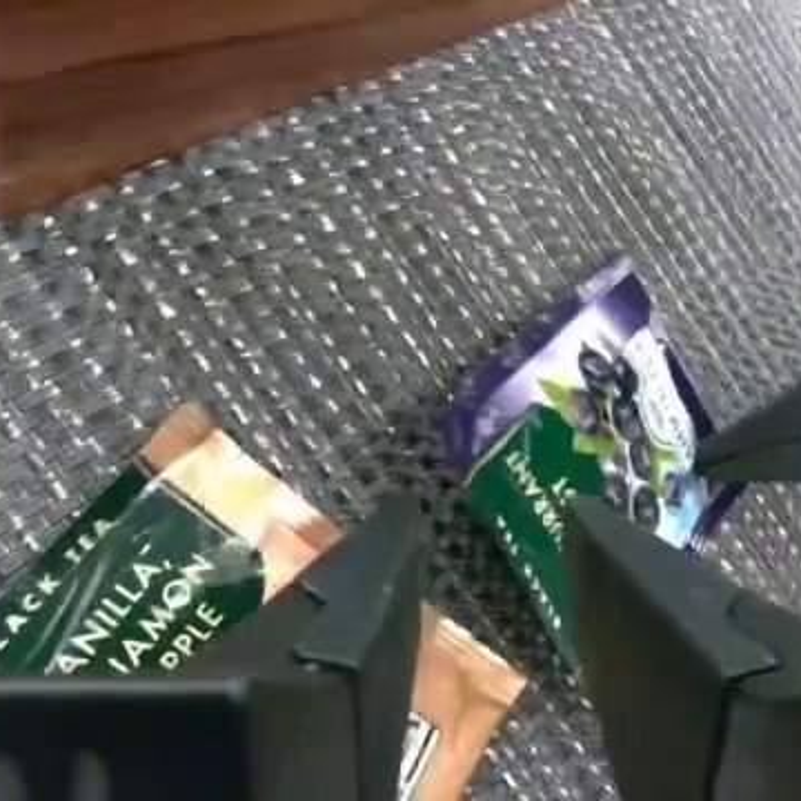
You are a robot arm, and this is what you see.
Would the gripper have to move left or right to meet the dark blackcurrant sachet near column 577, row 419? My answer: right.
Still short of the dark blackcurrant sachet near column 577, row 419 after the jaws advance 3 centimeters straight ahead? Reply YES or NO. YES
